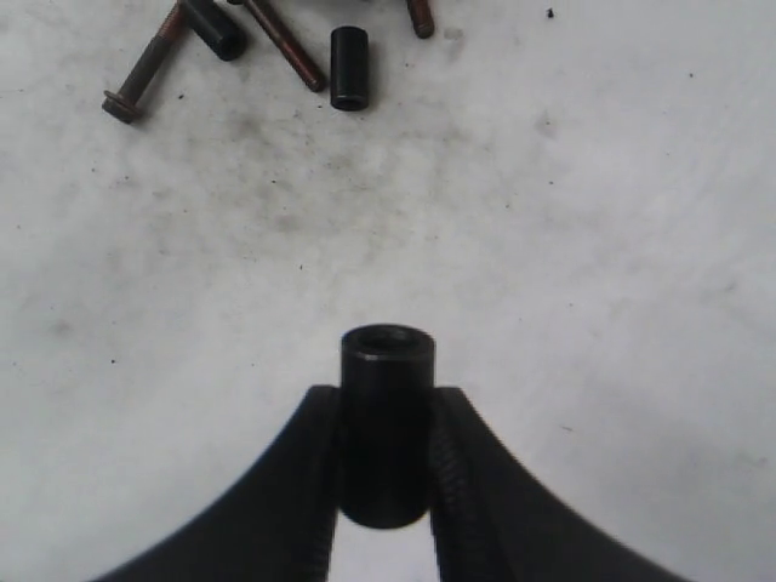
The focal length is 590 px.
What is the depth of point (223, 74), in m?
0.31
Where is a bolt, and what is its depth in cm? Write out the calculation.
Location: (119, 103)
Edge pixels: (113, 116), (183, 26)
Span in pixels = sqrt((183 - 113)^2 + (116 - 26)^2) = 114 px
Physical span ≈ 5.9 cm
Distance from the camera = focal length * physical span / span in pixels = 590 * 5.9 / 114 = 30.5 cm
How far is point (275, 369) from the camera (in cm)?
28.0
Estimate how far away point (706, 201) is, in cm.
24.5
